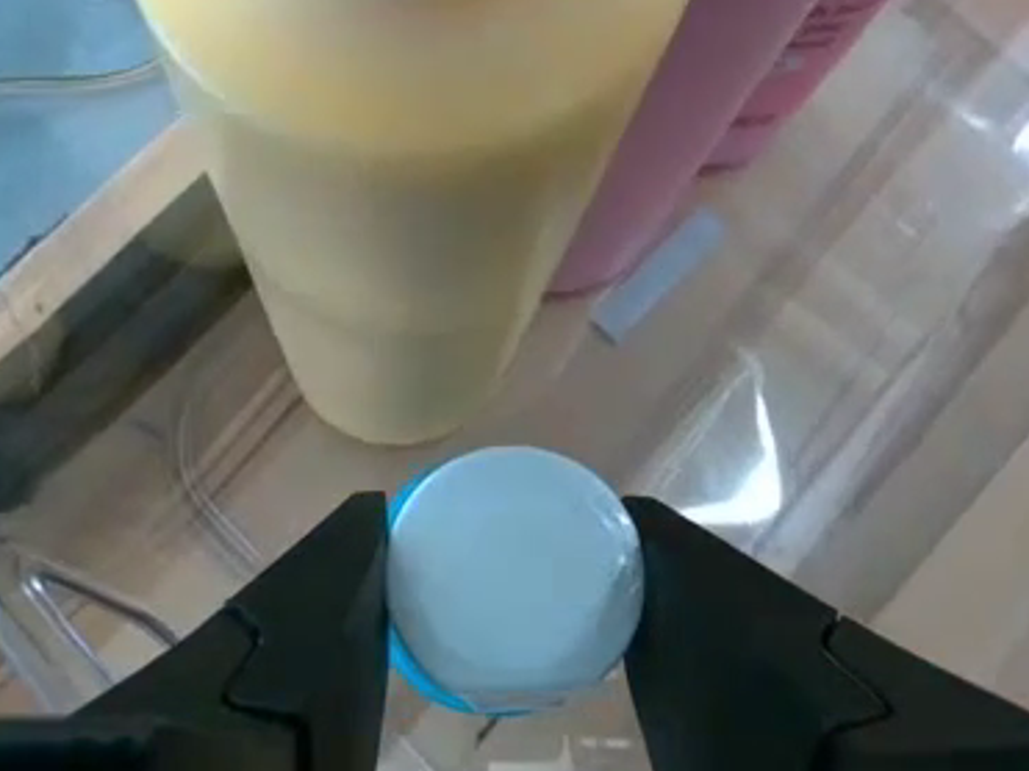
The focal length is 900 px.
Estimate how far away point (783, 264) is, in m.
0.21
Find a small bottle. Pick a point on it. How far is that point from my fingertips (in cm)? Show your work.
Where the fingertips would meet: at (508, 556), depth ~ 11.0 cm
Small bottle: at (517, 575), depth ~ 9.1 cm
Forward = object depth - fingertip depth = 9.1 - 11.0 = -1.9 cm
Right of the fingertips ~ -0.1 cm
Down from the fingertips ~ -0.1 cm
Straight-line distance = sqrt(forward**2 + right**2 + down**2) = sqrt((-1.9)**2 + (-0.1)**2 + (-0.1)**2) = 1.9 cm
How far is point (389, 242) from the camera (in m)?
0.08
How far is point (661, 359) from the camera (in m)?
0.21
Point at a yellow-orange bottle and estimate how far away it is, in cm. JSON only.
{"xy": [414, 145], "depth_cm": 6.8}
